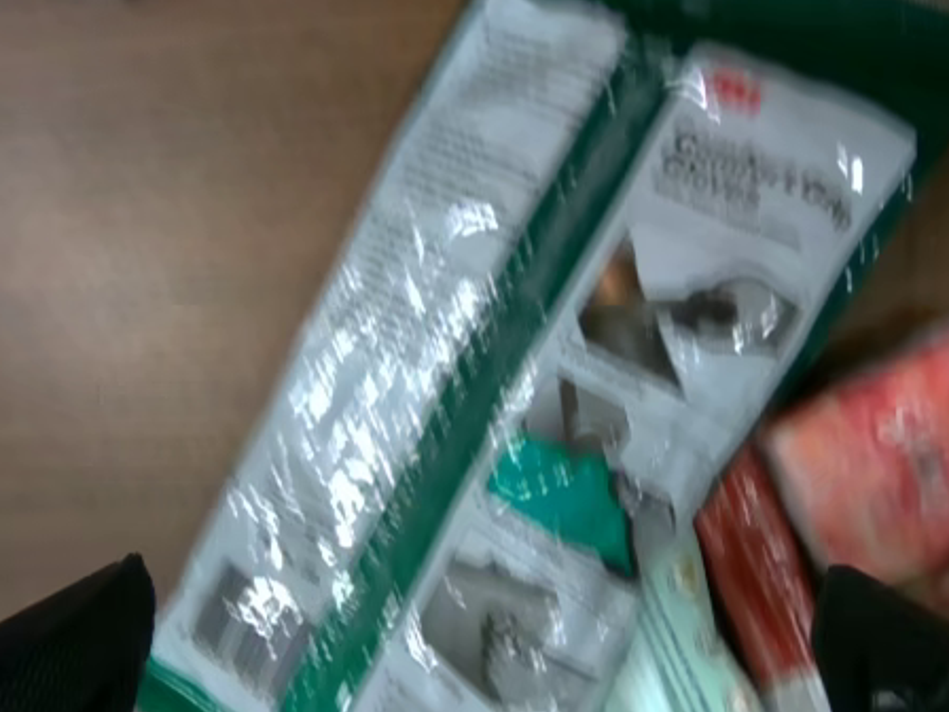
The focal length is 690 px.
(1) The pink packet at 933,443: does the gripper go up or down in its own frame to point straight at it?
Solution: Down.
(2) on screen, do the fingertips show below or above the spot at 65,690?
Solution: Above.
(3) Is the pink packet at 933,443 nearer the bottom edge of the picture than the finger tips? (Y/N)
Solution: N.
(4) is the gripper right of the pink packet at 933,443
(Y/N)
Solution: N.
